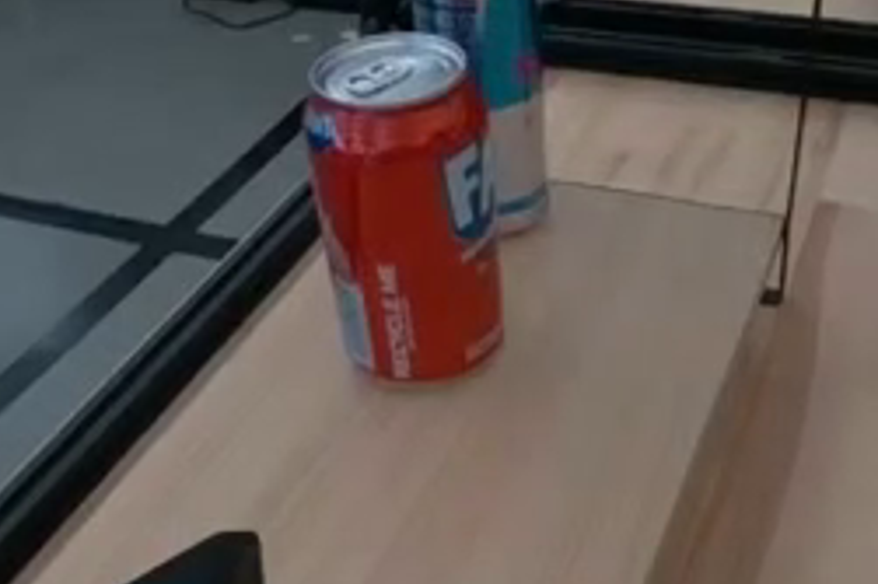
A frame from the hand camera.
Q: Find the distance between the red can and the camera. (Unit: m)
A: Estimated at 0.372 meters.
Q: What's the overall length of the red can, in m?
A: My estimate is 0.127 meters.
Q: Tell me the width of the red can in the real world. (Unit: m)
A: Close to 0.061 meters.
